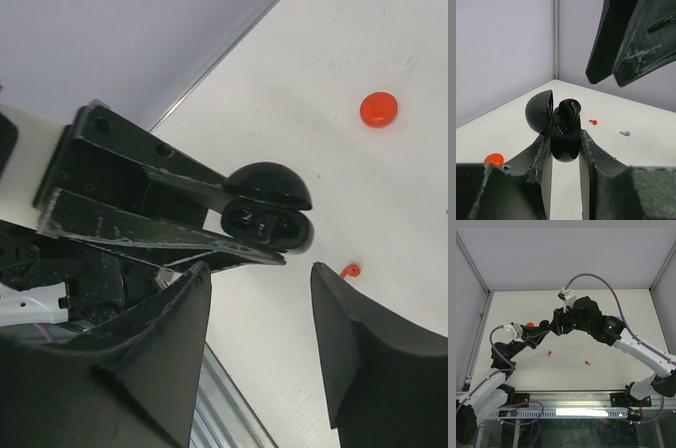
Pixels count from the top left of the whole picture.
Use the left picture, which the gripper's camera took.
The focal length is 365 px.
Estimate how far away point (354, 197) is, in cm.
48.1
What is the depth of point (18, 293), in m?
0.389
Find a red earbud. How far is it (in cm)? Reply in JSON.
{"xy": [349, 271], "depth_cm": 45.1}
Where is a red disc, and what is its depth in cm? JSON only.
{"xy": [377, 109], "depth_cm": 48.4}
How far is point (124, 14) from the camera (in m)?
0.566
